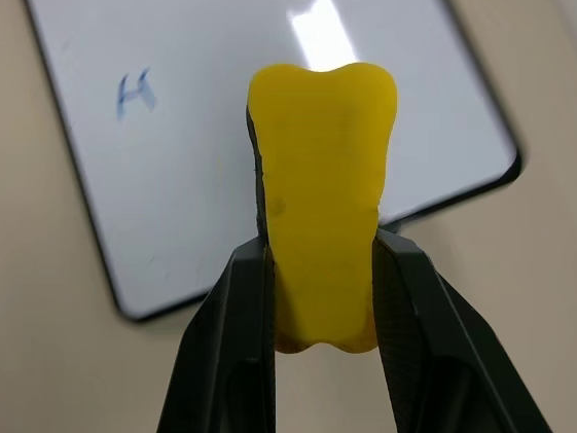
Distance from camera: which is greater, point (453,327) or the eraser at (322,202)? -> The eraser at (322,202)
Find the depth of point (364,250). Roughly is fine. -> 9 cm
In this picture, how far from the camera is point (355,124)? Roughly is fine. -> 9 cm
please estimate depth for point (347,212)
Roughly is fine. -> 9 cm
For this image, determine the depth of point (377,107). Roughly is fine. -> 9 cm
